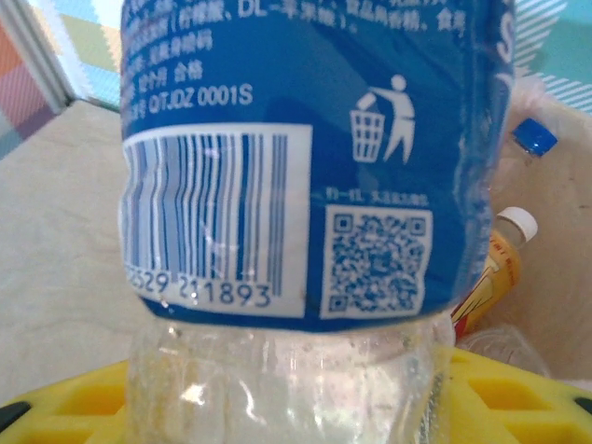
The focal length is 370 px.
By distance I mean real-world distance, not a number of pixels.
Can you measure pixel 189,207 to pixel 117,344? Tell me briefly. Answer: About 47.1 cm, straight-line.
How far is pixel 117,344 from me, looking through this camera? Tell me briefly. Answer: Estimated at 45.3 cm.
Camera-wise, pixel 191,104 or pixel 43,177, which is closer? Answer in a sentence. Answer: The nearer one is pixel 191,104.
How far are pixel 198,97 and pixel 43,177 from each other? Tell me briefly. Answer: Approximately 68.3 cm.
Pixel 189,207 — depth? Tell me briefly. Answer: About 6.0 cm from the camera.
